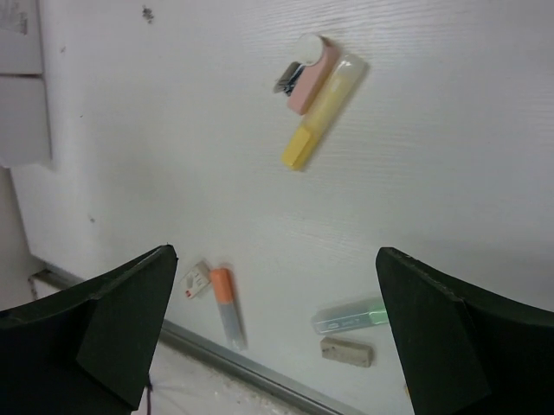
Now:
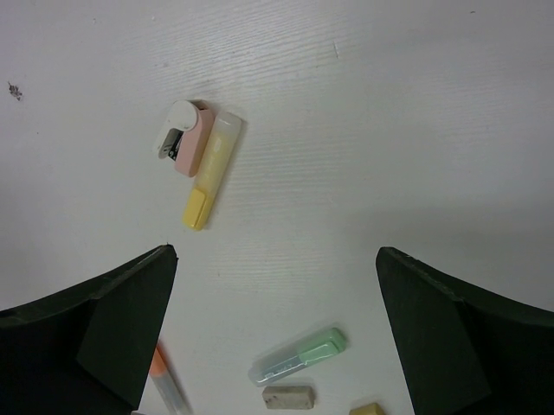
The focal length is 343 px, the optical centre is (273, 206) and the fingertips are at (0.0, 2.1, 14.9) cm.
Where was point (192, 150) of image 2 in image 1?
[309, 87]
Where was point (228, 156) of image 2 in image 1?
[342, 100]
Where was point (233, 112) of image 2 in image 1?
[357, 55]
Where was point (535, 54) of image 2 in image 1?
out of view
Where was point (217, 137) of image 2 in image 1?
[336, 78]
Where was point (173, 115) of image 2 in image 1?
[298, 48]
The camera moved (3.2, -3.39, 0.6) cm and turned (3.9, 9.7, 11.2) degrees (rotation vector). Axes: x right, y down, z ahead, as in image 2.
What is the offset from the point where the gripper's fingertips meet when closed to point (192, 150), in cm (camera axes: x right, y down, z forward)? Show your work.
Same point in image 1: (309, 87)
Lens distortion: small
With the camera's turn undone = (309, 87) rotated by (-3.9, -9.7, -11.2) degrees = (230, 113)
Parallax in x = 230 - 192 = 38 px
Pixels from centre = 230 - 273 = -43 px
Depth = (focal length × move right - pixels from centre × move ahead) / parallax = (343 × 3.2 - (-43) × 0.6) / 38 = (1097.6 - (-25.8)) / 38 = 1123.4 / 38 = 29.6 cm
Right of the camera = (x - centre x) × depth / focal length = (192 - 273) × 29.6 / 343 = -7.0 cm
Down from the camera = (y - centre y) × depth / focal length = (150 - 206) × 29.6 / 343 = -4.8 cm
From the fingertips = (right, down, depth) - fingertips = (-7.0, -4.8, 29.6) - (0.0, 2.1, 14.9) = (-7.0, -6.9, 14.7) cm
If I closed now, would that point be between the fingertips? no
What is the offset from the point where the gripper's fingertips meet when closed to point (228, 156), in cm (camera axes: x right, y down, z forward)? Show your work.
Same point in image 1: (342, 100)
Lens distortion: small
With the camera's turn undone = (342, 100) rotated by (-3.9, -9.7, -11.2) degrees = (264, 121)
Parallax in x = 264 - 228 = 36 px
Pixels from centre = 264 - 273 = -9 px
Depth = (focal length × move right - pixels from centre × move ahead) / parallax = (343 × 3.2 - (-9) × 0.6) / 36 = (1097.6 - (-5.4)) / 36 = 1103 / 36 = 30.6 cm
Right of the camera = (x - centre x) × depth / focal length = (228 - 273) × 30.6 / 343 = -4.0 cm
Down from the camera = (y - centre y) × depth / focal length = (156 - 206) × 30.6 / 343 = -4.5 cm
From the fingertips = (right, down, depth) - fingertips = (-4.0, -4.5, 30.6) - (0.0, 2.1, 14.9) = (-4.0, -6.6, 15.7) cm
If I closed now, would that point be between the fingertips? no
